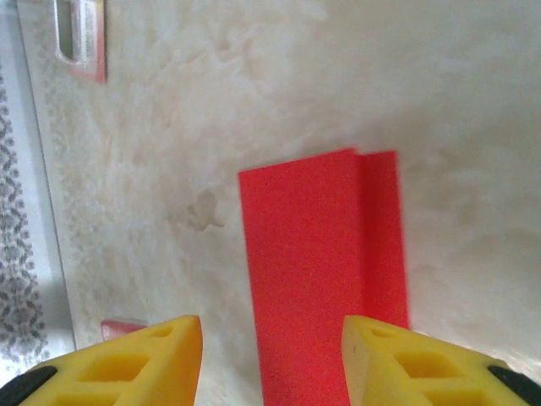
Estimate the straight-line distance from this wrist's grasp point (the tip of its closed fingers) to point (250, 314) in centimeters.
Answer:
12.5

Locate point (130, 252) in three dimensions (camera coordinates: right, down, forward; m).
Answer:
(-0.149, 0.049, 0.352)

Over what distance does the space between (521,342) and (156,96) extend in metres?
0.270

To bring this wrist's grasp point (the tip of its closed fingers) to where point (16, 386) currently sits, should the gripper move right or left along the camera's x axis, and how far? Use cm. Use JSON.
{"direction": "left", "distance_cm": 4.5}

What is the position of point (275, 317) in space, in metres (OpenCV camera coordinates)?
(0.002, 0.061, 0.184)

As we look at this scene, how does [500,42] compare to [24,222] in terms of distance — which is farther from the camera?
[24,222]

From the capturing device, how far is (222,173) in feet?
0.704

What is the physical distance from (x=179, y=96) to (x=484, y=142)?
19.9cm

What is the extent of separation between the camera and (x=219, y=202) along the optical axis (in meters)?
0.222

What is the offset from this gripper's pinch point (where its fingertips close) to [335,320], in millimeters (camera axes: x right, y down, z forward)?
(29, 17, 59)

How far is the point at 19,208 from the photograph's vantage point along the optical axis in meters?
0.626

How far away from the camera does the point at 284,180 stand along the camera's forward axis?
16.4 cm

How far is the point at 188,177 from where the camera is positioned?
245mm

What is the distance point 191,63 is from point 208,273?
5.82 inches

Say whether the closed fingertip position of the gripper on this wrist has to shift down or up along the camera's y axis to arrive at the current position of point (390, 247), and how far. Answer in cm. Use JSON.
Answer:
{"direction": "up", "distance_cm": 1.9}

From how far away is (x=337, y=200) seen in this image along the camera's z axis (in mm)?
141

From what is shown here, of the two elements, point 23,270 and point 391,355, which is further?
point 23,270

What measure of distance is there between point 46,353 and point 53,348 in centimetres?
1.4

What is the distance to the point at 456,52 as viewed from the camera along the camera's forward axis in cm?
11.1

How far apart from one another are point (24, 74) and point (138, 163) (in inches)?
21.24

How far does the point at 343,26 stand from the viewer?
14.0 cm

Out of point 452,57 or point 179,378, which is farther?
point 452,57

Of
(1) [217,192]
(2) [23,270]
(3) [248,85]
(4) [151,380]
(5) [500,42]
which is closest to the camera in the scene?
(4) [151,380]

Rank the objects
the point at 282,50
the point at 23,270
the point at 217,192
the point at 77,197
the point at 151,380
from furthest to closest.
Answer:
1. the point at 23,270
2. the point at 77,197
3. the point at 217,192
4. the point at 282,50
5. the point at 151,380

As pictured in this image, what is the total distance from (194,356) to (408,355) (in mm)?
52

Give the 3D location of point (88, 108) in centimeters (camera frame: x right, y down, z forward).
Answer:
(-21.6, -11.6, 39.1)

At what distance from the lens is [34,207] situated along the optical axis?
2.101ft
